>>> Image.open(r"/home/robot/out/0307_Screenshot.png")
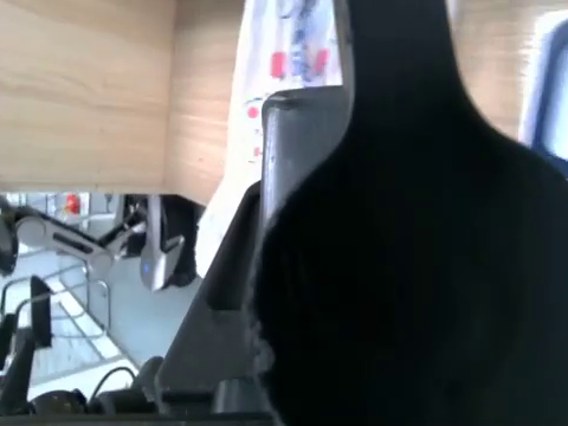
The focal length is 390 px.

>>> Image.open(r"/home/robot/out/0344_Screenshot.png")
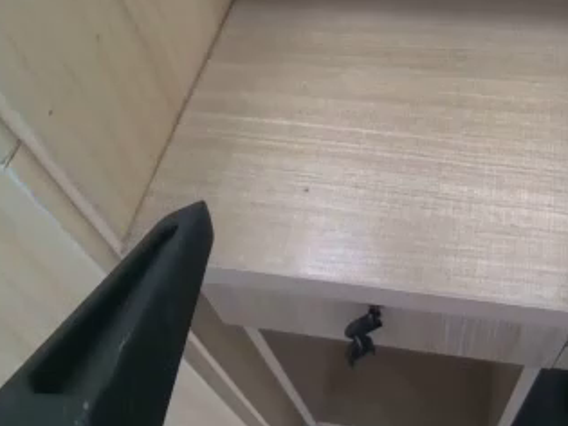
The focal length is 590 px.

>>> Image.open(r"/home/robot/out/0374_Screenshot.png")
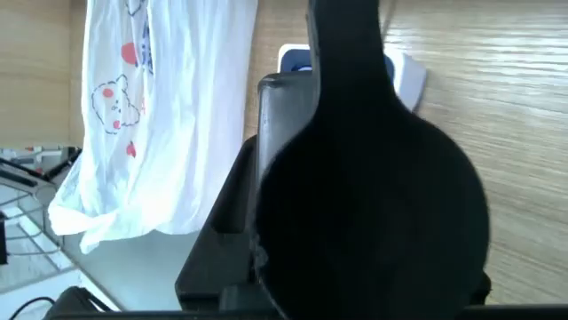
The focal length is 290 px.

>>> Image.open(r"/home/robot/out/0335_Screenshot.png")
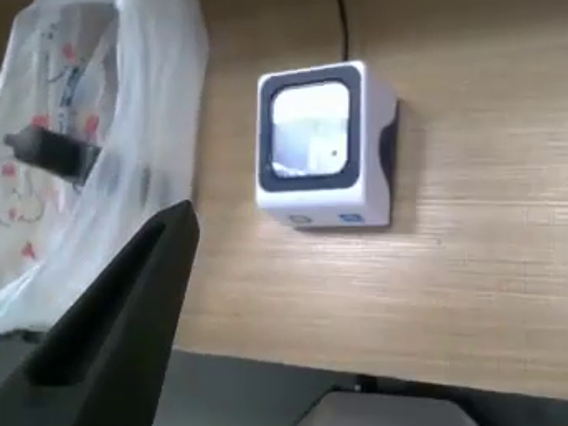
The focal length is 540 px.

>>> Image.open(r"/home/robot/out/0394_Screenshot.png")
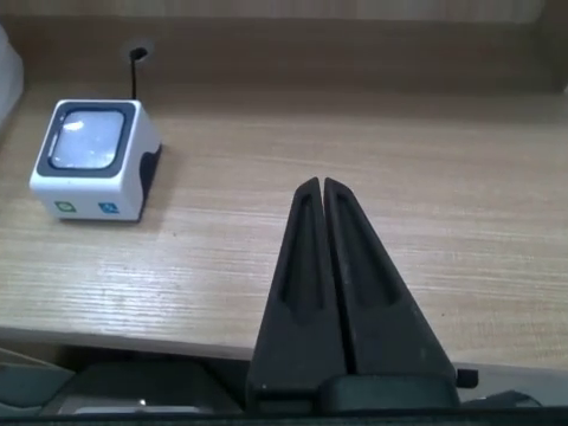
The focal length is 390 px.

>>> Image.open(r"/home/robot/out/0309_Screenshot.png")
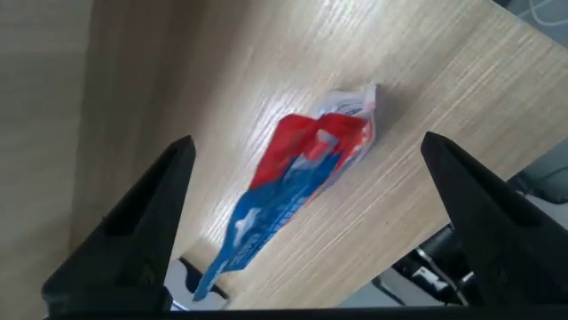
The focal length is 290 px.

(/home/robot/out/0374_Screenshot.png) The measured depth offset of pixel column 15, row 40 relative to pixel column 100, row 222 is 23cm.
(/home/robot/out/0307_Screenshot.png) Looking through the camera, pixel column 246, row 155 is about 38cm away.
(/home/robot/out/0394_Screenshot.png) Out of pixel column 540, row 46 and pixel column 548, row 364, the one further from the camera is pixel column 540, row 46.
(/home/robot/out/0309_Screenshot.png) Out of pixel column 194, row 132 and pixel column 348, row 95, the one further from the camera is pixel column 194, row 132.
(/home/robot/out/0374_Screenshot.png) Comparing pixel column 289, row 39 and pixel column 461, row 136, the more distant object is pixel column 289, row 39.
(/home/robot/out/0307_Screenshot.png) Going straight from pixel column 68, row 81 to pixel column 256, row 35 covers 34cm.
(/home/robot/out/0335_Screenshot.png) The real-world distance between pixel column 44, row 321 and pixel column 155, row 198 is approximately 13cm.
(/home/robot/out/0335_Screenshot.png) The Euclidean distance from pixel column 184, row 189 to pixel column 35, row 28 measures 21cm.
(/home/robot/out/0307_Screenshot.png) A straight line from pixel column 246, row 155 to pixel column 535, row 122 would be 24cm long.
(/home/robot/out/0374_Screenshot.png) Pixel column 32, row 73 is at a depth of 55cm.
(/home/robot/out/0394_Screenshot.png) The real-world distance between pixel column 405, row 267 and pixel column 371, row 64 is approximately 28cm.
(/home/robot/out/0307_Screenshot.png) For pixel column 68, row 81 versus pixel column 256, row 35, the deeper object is pixel column 68, row 81.
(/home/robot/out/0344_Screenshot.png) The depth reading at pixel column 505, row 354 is 43cm.
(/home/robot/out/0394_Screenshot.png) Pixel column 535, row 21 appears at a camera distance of 53cm.
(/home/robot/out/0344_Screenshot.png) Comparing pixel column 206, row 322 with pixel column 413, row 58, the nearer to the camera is pixel column 413, row 58.
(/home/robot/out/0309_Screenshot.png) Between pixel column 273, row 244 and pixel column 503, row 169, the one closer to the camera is pixel column 503, row 169.
